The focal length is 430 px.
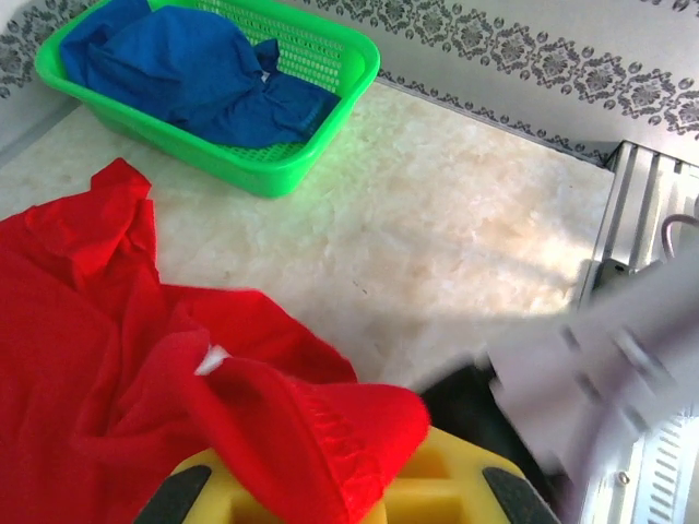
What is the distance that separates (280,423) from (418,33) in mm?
679

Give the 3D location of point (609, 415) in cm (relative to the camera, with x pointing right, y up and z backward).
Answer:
(9.9, -5.5, -15.6)

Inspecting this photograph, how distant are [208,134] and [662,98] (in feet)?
1.915

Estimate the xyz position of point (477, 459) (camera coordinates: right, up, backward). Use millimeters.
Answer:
(21, -30, -67)

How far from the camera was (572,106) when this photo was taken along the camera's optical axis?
0.602 metres

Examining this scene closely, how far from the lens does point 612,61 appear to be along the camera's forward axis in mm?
535

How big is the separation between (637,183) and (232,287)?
539 mm

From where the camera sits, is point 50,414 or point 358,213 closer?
point 50,414

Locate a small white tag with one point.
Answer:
(211, 358)

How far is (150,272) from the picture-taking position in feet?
1.509

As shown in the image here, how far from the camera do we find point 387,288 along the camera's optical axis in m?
0.477

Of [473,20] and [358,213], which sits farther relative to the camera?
[473,20]

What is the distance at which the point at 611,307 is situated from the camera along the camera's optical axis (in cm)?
15.9

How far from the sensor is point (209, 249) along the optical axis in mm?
493

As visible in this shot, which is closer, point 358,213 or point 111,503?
point 111,503

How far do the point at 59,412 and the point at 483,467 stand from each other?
0.437 metres

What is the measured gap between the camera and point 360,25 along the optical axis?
665 mm

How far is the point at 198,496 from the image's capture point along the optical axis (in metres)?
0.057
